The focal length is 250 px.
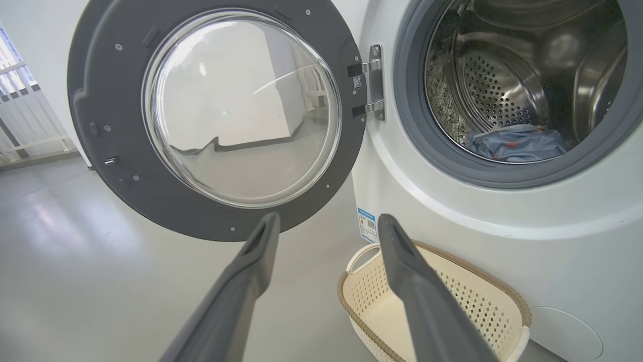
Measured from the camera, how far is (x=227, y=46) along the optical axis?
1.015 feet

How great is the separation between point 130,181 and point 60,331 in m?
0.611

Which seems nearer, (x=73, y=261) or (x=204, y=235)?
(x=204, y=235)

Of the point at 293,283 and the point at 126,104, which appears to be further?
the point at 293,283

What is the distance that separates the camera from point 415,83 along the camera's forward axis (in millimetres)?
430

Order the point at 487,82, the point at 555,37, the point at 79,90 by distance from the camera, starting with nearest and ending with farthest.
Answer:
the point at 79,90
the point at 555,37
the point at 487,82

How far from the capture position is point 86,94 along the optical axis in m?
0.279

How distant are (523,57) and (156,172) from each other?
0.731 meters

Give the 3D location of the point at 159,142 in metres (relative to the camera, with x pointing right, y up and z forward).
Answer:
(-0.209, 0.050, 0.315)

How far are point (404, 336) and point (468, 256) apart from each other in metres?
0.198

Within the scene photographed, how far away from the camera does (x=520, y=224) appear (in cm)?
35.2

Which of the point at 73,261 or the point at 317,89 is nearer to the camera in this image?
the point at 317,89

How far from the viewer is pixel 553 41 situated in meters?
0.472

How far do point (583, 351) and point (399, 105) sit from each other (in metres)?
0.458

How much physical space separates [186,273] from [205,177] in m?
0.518

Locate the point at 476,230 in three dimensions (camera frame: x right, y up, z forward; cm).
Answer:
(25.2, -8.0, 39.9)

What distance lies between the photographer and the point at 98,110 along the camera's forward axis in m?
0.288

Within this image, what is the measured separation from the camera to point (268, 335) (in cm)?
51.8

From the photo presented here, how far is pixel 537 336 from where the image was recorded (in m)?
0.383

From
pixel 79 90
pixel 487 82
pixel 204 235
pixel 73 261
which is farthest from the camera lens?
pixel 73 261

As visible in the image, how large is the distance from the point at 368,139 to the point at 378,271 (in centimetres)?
27.2

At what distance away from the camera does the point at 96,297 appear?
674 millimetres

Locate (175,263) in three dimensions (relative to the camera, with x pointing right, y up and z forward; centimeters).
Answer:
(-45.8, -25.9, 77.0)
